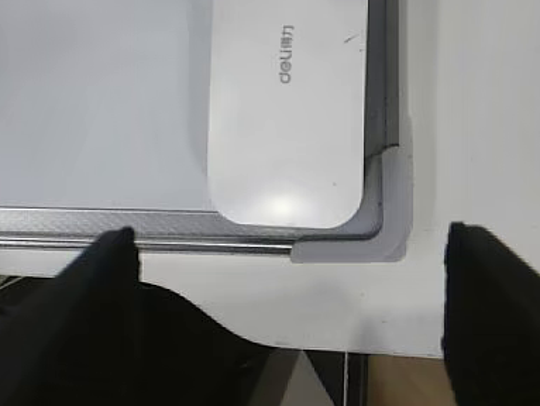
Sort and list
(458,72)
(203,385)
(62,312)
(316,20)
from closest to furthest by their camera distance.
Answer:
(62,312) → (316,20) → (458,72) → (203,385)

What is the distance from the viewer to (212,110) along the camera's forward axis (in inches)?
10.41

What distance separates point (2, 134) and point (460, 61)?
0.206 m

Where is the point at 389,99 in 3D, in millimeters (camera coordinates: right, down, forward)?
(50, -43, 283)

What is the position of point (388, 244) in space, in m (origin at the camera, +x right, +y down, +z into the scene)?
(0.048, 0.017, 0.281)

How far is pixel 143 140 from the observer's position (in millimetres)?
305

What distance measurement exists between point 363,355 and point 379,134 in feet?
0.343

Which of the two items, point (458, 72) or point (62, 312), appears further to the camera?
point (458, 72)

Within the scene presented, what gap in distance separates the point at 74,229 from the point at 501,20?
0.678 feet

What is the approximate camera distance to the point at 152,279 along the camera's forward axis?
316 mm

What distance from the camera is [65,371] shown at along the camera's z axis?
0.089 metres

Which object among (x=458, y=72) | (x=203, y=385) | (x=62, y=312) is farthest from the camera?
(x=203, y=385)

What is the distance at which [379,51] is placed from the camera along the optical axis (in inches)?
11.08

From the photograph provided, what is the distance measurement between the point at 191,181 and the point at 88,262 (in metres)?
0.198

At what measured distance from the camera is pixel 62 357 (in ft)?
0.288

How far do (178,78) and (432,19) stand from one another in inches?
4.49

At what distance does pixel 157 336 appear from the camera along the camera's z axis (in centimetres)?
32.7

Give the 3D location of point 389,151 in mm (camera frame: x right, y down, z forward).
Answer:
(49, -21, 279)

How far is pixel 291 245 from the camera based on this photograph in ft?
0.949

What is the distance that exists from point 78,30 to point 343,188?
14.2cm

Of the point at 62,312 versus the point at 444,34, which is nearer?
the point at 62,312

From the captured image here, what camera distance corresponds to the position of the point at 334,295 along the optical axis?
305mm

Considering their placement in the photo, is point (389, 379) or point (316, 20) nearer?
point (316, 20)
